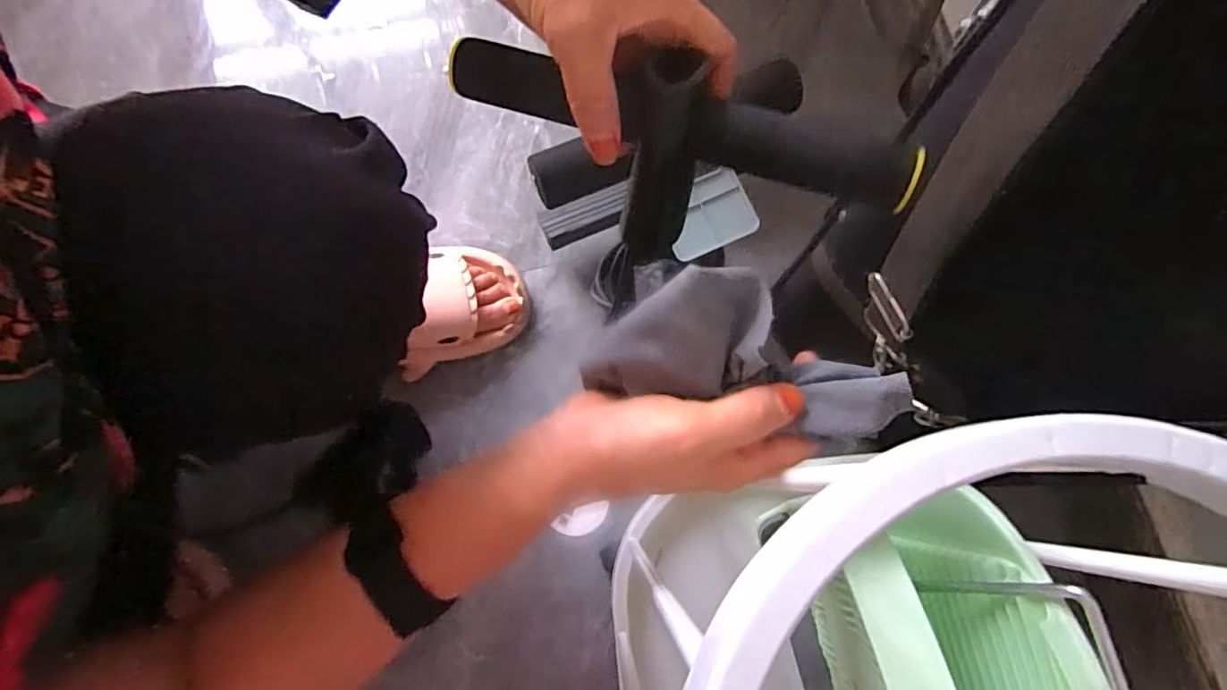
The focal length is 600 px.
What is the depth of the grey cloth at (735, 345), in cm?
28.4
